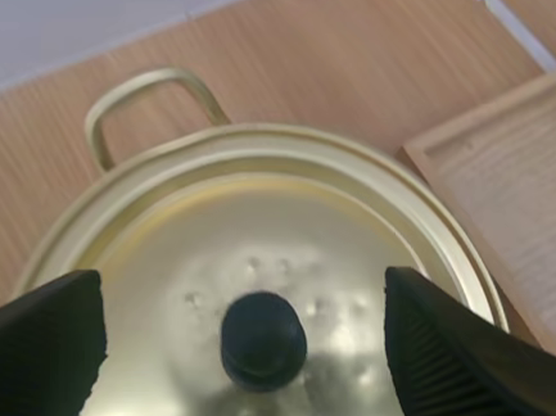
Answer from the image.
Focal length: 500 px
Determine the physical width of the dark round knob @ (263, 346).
approximately 0.026 m
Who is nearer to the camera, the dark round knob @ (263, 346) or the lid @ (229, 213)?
the dark round knob
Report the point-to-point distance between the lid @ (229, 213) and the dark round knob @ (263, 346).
approximately 0.059 m
